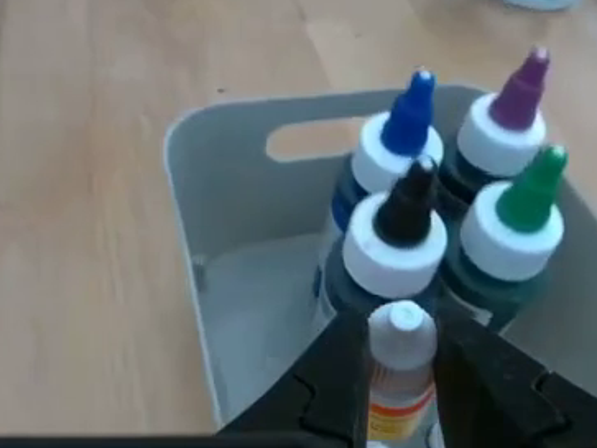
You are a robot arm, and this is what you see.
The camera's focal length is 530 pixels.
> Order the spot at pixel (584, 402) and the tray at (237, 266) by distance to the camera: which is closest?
the spot at pixel (584, 402)
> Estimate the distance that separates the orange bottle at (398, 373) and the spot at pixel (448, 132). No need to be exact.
14 cm
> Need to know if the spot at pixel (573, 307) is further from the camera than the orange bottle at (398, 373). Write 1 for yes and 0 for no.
1
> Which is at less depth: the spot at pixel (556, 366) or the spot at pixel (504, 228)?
the spot at pixel (504, 228)
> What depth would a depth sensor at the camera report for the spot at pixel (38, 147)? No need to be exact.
29 cm
